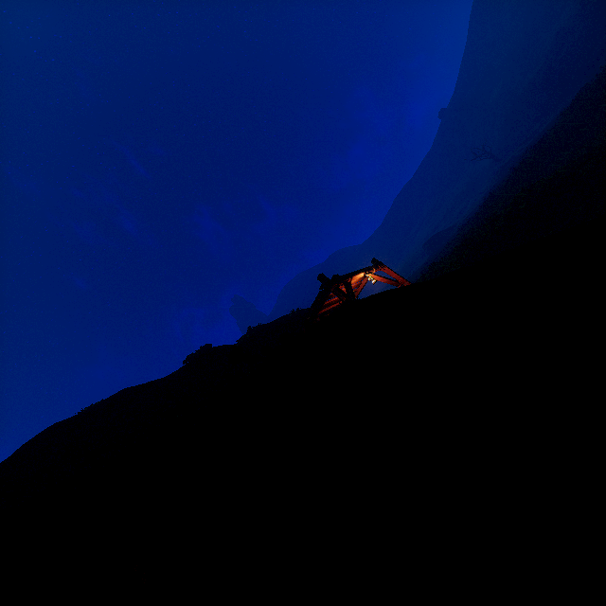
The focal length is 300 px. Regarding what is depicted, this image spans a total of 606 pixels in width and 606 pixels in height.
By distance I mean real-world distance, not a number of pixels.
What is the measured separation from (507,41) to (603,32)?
33602 millimetres

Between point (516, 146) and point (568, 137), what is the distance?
37092 mm

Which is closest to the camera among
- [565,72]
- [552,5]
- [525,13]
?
[565,72]

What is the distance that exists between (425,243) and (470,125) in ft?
120

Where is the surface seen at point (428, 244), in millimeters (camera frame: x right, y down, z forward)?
(23537, -10925, 56844)

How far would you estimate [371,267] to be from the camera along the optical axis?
13.0 meters

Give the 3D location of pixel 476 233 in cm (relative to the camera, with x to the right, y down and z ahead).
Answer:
(1150, -461, 2006)

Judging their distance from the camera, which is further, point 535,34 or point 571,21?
point 535,34

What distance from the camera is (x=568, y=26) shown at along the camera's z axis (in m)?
42.0

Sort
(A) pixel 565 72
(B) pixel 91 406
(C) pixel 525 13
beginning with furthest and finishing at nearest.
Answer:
(C) pixel 525 13 > (A) pixel 565 72 > (B) pixel 91 406

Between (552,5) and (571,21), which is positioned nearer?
(571,21)

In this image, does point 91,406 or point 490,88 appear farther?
point 490,88

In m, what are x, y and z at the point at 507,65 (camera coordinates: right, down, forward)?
(39.41, -45.60, 58.25)

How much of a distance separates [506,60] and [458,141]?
795 inches

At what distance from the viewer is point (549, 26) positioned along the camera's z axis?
161 ft

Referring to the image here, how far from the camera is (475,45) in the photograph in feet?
245

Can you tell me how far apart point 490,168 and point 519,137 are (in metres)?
7.63

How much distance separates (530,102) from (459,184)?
28.1 metres

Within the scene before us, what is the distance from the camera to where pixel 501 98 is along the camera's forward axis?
57719 millimetres

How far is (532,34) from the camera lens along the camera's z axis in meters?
52.9

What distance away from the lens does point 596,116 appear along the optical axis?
69.1 ft

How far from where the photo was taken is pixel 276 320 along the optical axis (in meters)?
17.6

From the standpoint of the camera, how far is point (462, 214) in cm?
6222
